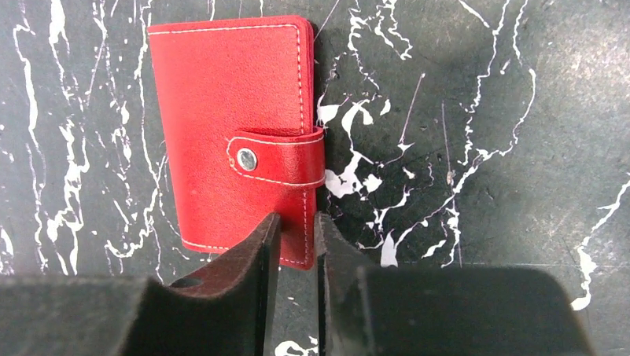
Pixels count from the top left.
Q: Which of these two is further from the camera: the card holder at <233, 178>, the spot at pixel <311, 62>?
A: card holder at <233, 178>
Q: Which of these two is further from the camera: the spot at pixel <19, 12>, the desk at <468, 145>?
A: spot at pixel <19, 12>
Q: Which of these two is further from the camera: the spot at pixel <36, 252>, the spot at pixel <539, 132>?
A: spot at pixel <36, 252>
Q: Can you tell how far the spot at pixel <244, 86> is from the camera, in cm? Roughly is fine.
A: 13
